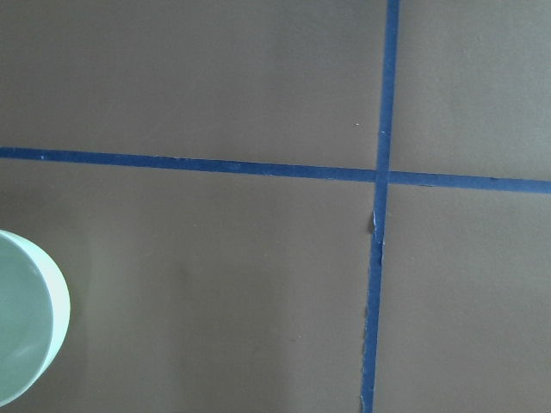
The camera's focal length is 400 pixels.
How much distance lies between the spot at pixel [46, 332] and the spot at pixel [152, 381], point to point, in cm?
I get 9.6cm.
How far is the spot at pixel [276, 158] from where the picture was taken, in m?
I'd estimate 0.330m.
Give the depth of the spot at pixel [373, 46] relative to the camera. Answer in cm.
It's about 32.6cm away.
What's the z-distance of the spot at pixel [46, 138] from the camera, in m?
I'd estimate 0.343m.
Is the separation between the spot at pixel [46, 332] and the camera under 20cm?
no
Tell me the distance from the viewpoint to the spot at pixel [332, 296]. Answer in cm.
Roughly 32.5cm.
